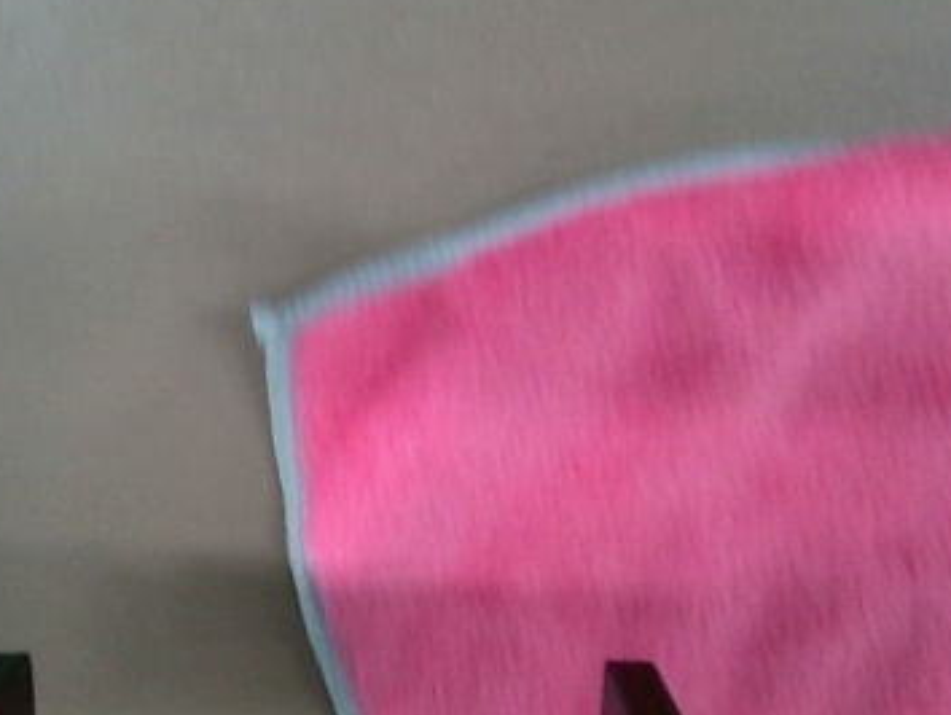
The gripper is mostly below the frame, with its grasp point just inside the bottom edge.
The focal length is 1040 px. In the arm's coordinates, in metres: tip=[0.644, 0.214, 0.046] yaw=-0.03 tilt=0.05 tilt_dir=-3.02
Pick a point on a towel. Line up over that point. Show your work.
Towel: pixel (858, 439)
Where the gripper would land: (349, 586)
Error right in the image ~ 0.098 m
Error up in the image ~ 0.030 m
Image right, in the arm's axes = (cos(yaw), sin(yaw)) = (cos(-0.03), sin(-0.03)) = (1.000, -0.030)
Image up, in the arm's axes = (-sin(yaw), cos(yaw)) = (0.030, 1.000)
Move = error right * image right + error up * image up = 0.098 * (1.000, -0.030) + 0.030 * (0.030, 1.000) = (0.099, 0.027) m
New position = tip + move = (0.644, 0.214) + (0.099, 0.027) = (0.743, 0.241) m
Length of the move = sqrt(0.099**2 + 0.027**2) = 0.103 m
Lined up before the move (within 0.02 m)? 0.103 >= 0.02, so no
